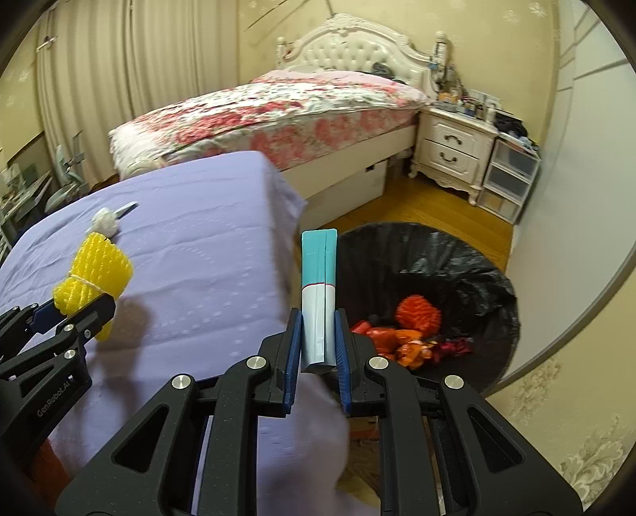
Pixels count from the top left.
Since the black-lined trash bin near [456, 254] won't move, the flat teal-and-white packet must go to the right in the image to meet it.
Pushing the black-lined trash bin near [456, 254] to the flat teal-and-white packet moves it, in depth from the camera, closer
